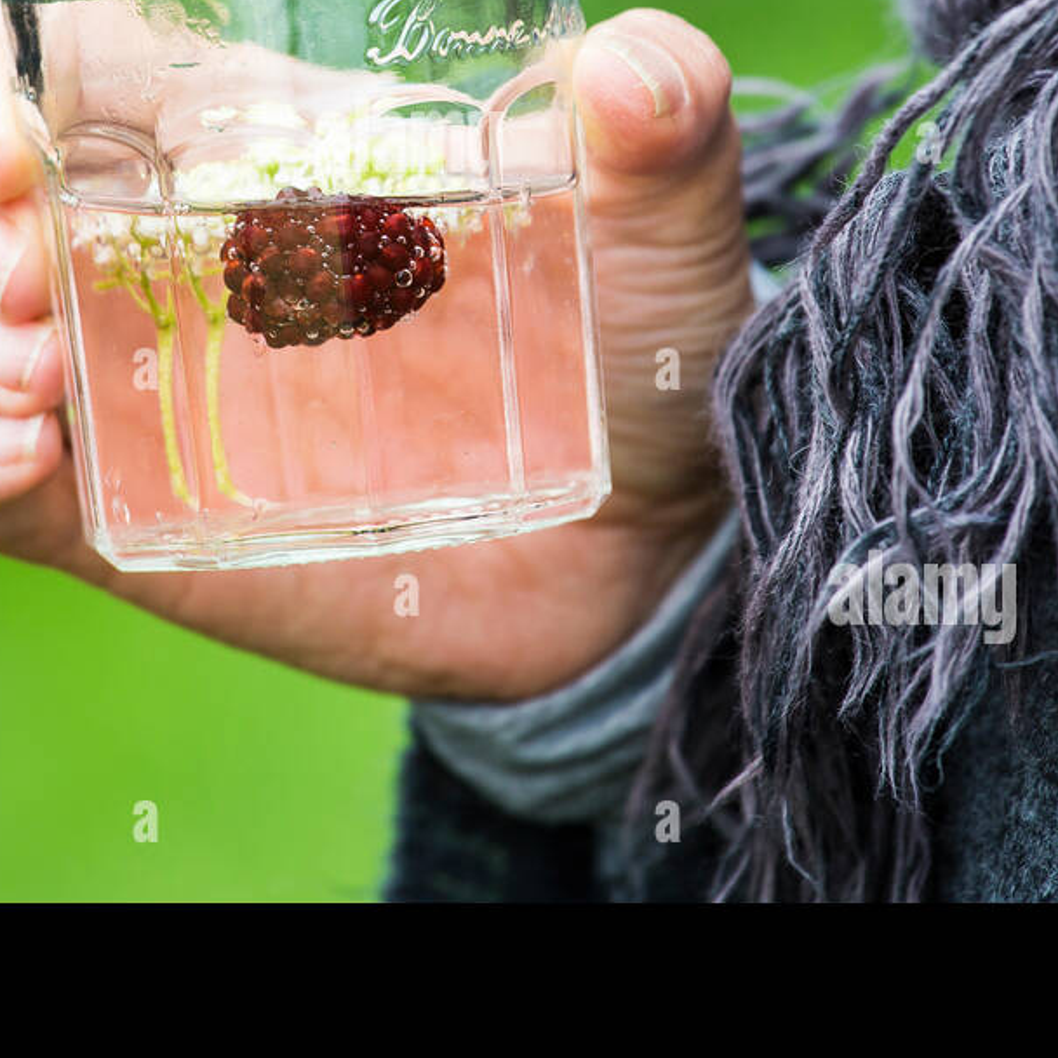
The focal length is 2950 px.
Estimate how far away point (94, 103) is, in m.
0.407
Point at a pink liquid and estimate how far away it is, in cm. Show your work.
Position in the image: (334, 401)
Opposite edges: (72, 413), (592, 381)
Size in pixels = sqrt((592 - 72)^2 + (413 - 381)^2) = 521 px
Real size ≈ 7.1 cm
Distance from the camera = focal length * real size / size in pixels = 2950 * 7.1 / 521 = 40.2 cm
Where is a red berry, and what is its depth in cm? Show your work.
Position in the image: (328, 267)
Opposite edges: (221, 277), (446, 254)
Size in pixels = sqrt((446 - 221)^2 + (277 - 254)^2) = 226 px
Real size ≈ 3.0 cm
Distance from the camera = focal length * real size / size in pixels = 2950 * 3.0 / 226 = 39.2 cm
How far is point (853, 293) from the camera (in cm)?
38.9
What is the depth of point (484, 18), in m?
0.401
